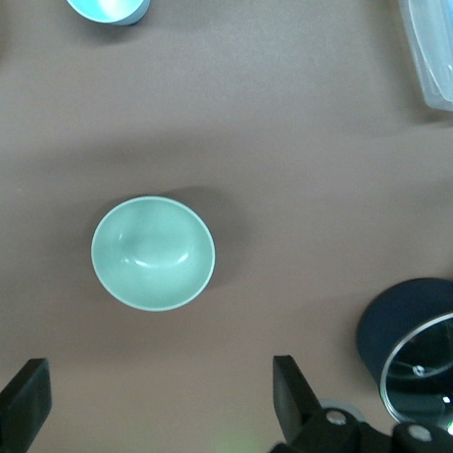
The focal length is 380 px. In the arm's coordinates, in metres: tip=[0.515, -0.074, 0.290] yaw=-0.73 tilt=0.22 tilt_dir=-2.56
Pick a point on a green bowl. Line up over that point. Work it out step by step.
Green bowl: at (153, 251)
Spot straight below the gripper: (190, 193)
Offset right in the image ≈ -0.046 m
Offset up in the image ≈ -0.073 m
Image right, in the arm's axes = (cos(yaw), sin(yaw)) = (cos(-0.73), sin(-0.73)) = (0.745, -0.667)
Image up, in the arm's axes = (-sin(yaw), cos(yaw)) = (0.667, 0.745)
Move = offset right · image right + offset up · image up = -0.046 · (0.745, -0.667) + (-0.073) · (0.667, 0.745) = (-0.083, -0.024) m
New position = tip + move = (0.515, -0.074) + (-0.083, -0.024) = (0.432, -0.098) m
Distance to move = √((-0.083)² + (-0.024)²) = 0.086 m
Lined up already (within 0.02 m)? 0.086 ≥ 0.02, so no
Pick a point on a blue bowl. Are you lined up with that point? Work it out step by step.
Blue bowl: at (108, 5)
Spot straight below the gripper: (190, 193)
Offset right in the image ≈ -0.080 m
Offset up in the image ≈ 0.196 m
Image right, in the arm's axes = (cos(yaw), sin(yaw)) = (cos(-0.73), sin(-0.73)) = (0.745, -0.667)
Image up, in the arm's axes = (-sin(yaw), cos(yaw)) = (0.667, 0.745)
Move = offset right · image right + offset up · image up = -0.080 · (0.745, -0.667) + 0.196 · (0.667, 0.745) = (0.071, 0.199) m
New position = tip + move = (0.515, -0.074) + (0.071, 0.199) = (0.586, 0.125) m
Distance to move = √(0.071² + 0.199²) = 0.211 m
Lined up (within 0.02 m)? 0.211 ≥ 0.02, so no
